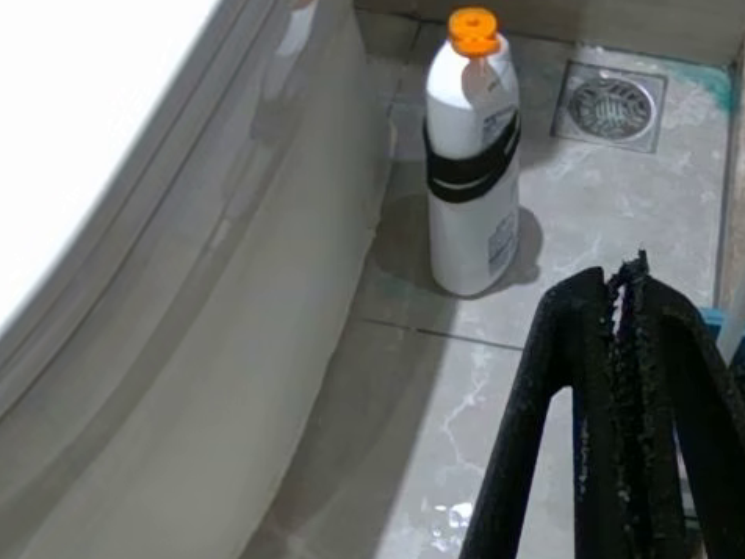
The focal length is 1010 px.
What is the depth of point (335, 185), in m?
0.787
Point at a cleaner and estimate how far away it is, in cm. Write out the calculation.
Position in the image: (468, 165)
Opposite edges: (424, 152), (518, 152)
Span in pixels = 518 − 424 = 94 px
True span ≈ 6.8 cm
Distance from the camera = focal length × true span ÷ span in pixels = 1010 × 6.8 ÷ 94 = 73.1 cm
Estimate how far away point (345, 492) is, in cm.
76.0
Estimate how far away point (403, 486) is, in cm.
76.5
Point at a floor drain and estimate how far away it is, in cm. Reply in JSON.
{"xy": [612, 105], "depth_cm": 96.5}
